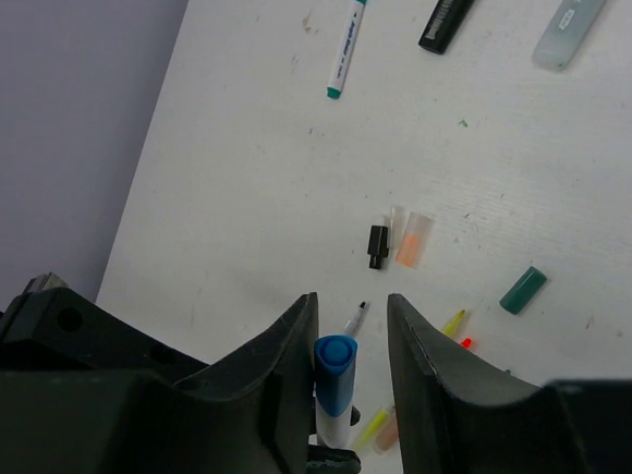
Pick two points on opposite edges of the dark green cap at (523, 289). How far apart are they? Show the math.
Actual span ≈ 3.1 cm
Edges: (506, 310), (540, 271)
Span in pixels = √((540 − 506)² + (310 − 271)²) = 52 px
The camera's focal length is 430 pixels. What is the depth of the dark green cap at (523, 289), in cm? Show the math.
Distance = focal length × actual span ÷ span in pixels = 430 × 3.1 ÷ 52 = 25.6 cm
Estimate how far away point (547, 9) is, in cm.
28.7
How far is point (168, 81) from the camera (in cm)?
62.8
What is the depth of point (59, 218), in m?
0.624
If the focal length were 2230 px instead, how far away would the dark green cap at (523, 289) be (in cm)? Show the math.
Distance = focal length × actual span ÷ span in pixels = 2230 × 3.1 ÷ 52 = 132.9 cm
